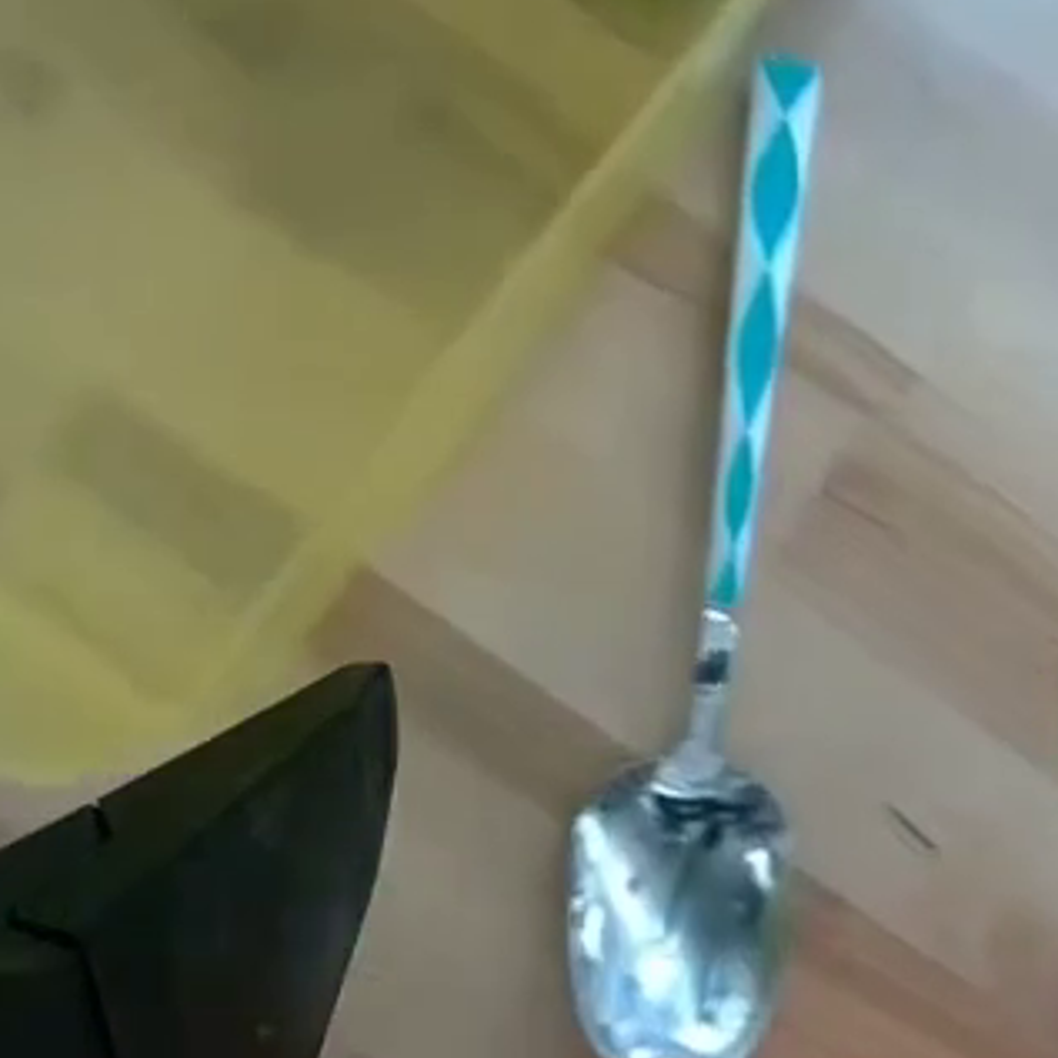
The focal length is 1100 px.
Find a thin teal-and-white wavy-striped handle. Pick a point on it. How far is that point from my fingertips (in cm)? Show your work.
Where the fingertips would meet: pixel (764, 728), depth ≈ 10.9 cm
Thin teal-and-white wavy-striped handle: pixel (785, 78), depth ≈ 24.1 cm
Forward = object depth - fingertip depth = 24.1 - 10.9 = 13.2 cm
Right of the fingertips ≈ 1.8 cm
Down from the fingertips ≈ -12.1 cm
Straight-line distance = √(forward² + right² + down²) = √(13.2² + 1.8² + (-12.1)²) = 18.0 cm
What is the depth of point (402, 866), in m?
0.205
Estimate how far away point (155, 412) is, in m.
0.213
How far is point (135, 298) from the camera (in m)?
0.216
